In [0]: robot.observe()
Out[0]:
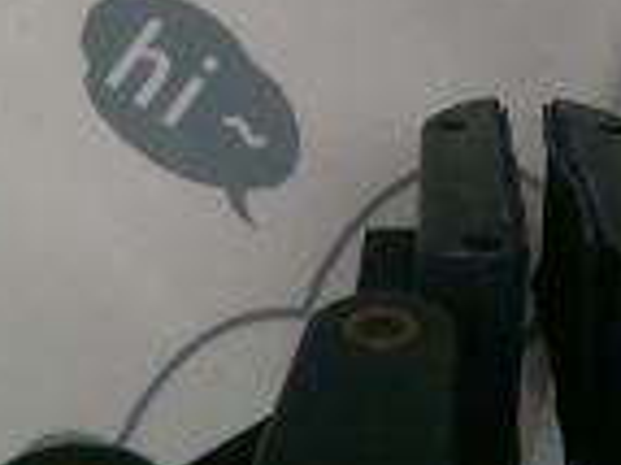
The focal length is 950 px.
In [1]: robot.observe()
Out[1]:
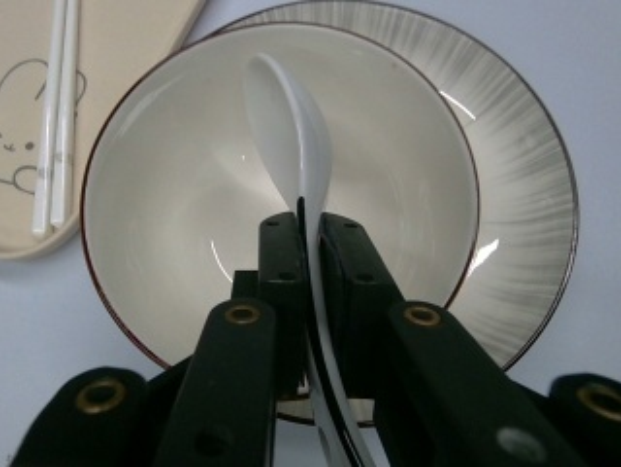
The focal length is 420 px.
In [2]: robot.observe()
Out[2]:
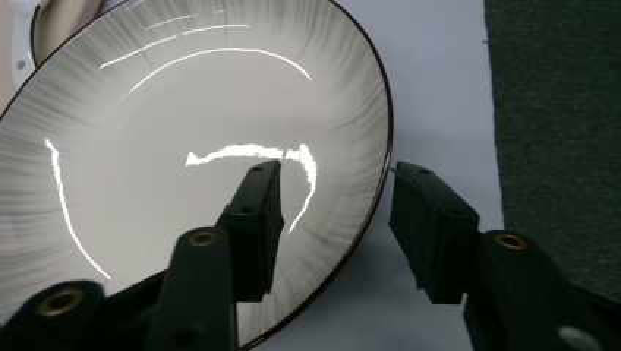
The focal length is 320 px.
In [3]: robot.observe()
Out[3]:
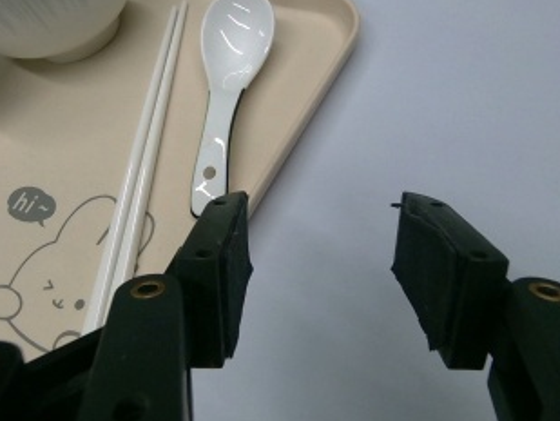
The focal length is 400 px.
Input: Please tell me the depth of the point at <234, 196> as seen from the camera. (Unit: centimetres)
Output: 10.4 cm
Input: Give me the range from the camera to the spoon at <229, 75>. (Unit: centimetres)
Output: 20.7 cm
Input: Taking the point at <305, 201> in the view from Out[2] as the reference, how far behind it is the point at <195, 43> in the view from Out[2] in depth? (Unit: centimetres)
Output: 4.0 cm
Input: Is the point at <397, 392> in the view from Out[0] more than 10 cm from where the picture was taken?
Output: No
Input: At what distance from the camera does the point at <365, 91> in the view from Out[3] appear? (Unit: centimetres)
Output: 20.1 cm
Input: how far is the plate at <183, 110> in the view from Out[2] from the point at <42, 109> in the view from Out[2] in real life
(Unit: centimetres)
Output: 6.9 cm
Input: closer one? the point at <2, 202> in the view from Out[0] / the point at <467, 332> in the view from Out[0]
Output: The point at <467, 332> in the view from Out[0]
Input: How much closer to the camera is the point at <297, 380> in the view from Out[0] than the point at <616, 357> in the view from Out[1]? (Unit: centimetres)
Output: 11.7 cm
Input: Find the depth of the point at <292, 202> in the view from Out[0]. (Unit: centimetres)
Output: 11.7 cm
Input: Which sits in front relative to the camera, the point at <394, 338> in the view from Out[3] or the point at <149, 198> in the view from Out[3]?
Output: The point at <394, 338> in the view from Out[3]
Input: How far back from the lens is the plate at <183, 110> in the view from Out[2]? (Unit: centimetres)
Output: 16.6 cm
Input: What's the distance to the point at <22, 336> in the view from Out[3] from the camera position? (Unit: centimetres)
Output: 16.8 cm
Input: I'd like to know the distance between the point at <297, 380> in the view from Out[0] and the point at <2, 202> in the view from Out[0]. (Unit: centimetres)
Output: 6.8 cm
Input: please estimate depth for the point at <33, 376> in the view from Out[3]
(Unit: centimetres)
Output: 6.2 cm
